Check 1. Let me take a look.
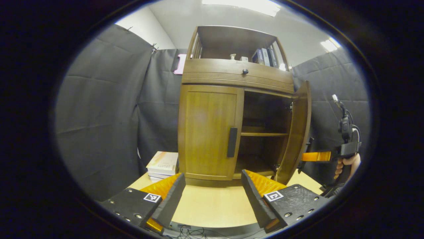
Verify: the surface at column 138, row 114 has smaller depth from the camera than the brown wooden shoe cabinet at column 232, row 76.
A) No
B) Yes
A
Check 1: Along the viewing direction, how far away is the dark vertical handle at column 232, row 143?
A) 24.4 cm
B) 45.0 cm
B
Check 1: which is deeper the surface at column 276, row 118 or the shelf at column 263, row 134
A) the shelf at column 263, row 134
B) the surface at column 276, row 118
B
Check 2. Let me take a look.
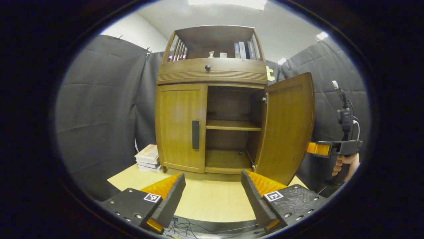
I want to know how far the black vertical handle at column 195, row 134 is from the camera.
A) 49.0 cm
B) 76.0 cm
A
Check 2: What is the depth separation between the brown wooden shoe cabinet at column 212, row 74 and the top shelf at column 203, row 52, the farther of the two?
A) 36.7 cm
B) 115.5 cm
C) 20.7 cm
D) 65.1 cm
A
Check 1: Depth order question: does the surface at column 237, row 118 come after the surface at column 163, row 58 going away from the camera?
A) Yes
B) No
B
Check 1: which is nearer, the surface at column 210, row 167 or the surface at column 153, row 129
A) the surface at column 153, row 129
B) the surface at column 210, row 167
B
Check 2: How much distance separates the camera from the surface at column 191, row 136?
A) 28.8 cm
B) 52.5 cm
B
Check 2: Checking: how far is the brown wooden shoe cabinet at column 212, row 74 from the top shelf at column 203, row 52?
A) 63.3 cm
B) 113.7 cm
A
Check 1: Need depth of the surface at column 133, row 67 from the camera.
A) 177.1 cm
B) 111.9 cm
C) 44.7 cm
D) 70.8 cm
D
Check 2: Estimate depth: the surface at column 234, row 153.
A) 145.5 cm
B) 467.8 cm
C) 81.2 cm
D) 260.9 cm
C
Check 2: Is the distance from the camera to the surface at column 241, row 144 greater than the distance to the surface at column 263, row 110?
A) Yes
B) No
A
